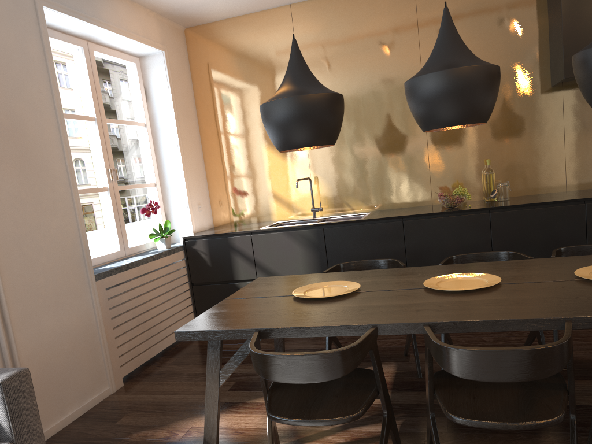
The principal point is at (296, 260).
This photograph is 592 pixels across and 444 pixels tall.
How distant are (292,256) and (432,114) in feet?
7.24

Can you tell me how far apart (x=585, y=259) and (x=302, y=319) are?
1554 mm

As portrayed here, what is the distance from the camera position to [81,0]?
11.3ft

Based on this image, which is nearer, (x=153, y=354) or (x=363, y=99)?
(x=153, y=354)

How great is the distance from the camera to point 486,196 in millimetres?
4261

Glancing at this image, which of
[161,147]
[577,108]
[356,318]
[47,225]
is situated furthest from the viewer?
[161,147]

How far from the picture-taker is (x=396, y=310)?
2.15 meters

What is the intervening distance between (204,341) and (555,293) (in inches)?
117

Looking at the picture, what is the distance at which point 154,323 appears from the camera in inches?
157

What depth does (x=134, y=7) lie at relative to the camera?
4.08 m

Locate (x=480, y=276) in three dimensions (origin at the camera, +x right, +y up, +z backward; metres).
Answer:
(0.91, -0.08, -2.52)

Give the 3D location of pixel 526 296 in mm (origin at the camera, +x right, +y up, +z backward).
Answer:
(953, -151, -2114)

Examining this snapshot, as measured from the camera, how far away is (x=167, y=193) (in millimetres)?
4694

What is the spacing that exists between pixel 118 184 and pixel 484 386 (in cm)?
4970

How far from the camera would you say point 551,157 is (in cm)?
420

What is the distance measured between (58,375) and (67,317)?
350mm

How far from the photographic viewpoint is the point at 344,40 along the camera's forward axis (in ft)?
14.7

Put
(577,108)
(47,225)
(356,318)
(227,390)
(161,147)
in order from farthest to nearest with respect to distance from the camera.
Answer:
(161,147) > (577,108) > (227,390) > (47,225) > (356,318)

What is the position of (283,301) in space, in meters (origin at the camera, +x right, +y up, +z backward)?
(-0.06, -0.21, -2.56)

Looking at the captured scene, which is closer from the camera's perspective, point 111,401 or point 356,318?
point 356,318

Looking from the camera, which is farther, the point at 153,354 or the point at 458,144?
the point at 458,144

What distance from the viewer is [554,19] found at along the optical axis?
3808 millimetres

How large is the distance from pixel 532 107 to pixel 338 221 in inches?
72.3
